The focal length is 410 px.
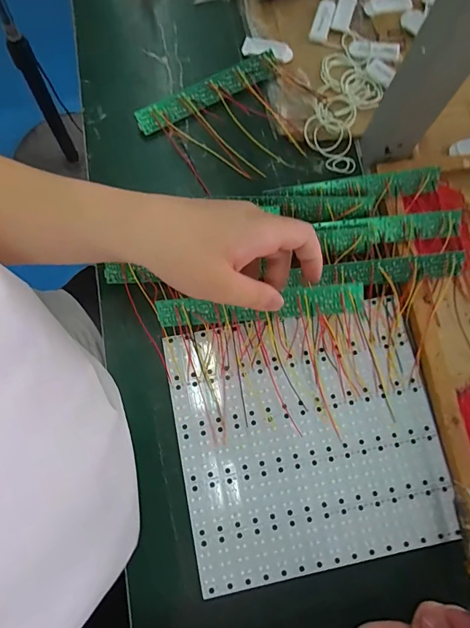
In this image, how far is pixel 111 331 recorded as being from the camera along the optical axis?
402mm

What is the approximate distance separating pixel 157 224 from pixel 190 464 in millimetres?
216

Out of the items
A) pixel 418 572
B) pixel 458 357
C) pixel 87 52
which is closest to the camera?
pixel 418 572

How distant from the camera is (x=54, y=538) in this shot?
0.831 feet

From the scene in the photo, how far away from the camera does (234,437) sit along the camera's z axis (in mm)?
380

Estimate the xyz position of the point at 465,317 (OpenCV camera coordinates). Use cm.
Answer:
(23.3, 0.3, 41.1)

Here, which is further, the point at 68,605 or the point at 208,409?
the point at 208,409

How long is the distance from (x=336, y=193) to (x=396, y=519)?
0.312m

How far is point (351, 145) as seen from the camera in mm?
453

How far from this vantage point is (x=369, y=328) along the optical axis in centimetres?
40.3

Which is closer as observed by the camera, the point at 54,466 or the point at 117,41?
the point at 54,466

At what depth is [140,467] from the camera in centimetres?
38.8

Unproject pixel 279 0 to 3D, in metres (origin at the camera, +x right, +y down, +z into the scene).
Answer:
(0.053, -0.375, 0.488)

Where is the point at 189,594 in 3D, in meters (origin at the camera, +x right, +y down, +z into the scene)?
(-0.039, 0.240, 0.348)

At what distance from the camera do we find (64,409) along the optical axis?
0.979ft

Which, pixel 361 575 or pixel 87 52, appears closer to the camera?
pixel 361 575

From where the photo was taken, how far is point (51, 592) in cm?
24.3

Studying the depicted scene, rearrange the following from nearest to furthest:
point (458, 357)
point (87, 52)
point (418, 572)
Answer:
point (418, 572)
point (458, 357)
point (87, 52)

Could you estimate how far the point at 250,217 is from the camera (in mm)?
303

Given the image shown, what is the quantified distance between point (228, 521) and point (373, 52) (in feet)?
1.720

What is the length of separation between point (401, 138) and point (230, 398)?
0.304 metres

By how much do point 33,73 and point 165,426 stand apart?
885mm
